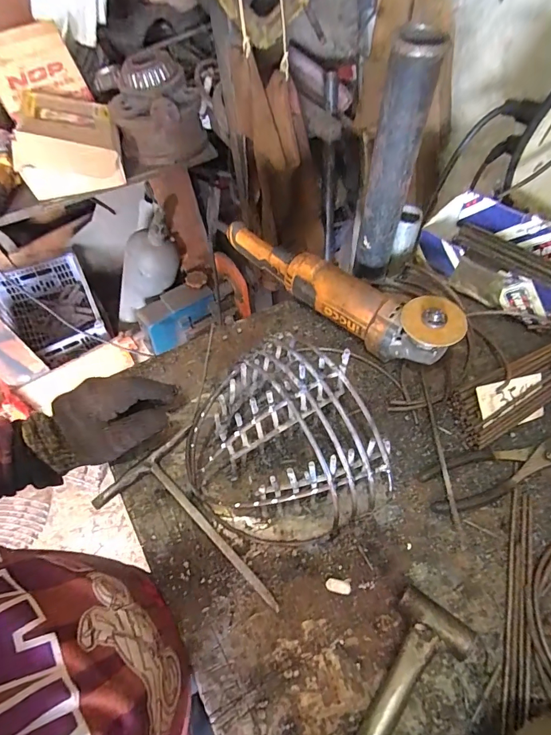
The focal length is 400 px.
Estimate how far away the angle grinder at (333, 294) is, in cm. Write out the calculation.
Endpoints: (226, 237), (468, 325)
Real span ≈ 35.6 cm
Span in the image = √((468 − 226)² + (325 − 237)²) = 258 px
Depth = focal length × real span ÷ span in the image = 400 × 35.6 ÷ 258 = 55.2 cm
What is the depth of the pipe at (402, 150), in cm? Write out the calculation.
Endpoints: (425, 24), (358, 276)
Real span ≈ 31.3 cm
Span in the image = √((425 − 358)² + (276 − 24)²) = 261 px
Depth = focal length × real span ÷ span in the image = 400 × 31.3 ÷ 261 = 48.0 cm
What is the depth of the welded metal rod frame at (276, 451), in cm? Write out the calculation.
Endpoints: (287, 335), (287, 544)
Real span ≈ 22.5 cm
Span in the image = 544 − 335 = 209 px
Depth = focal length × real span ÷ span in the image = 400 × 22.5 ÷ 209 = 43.1 cm
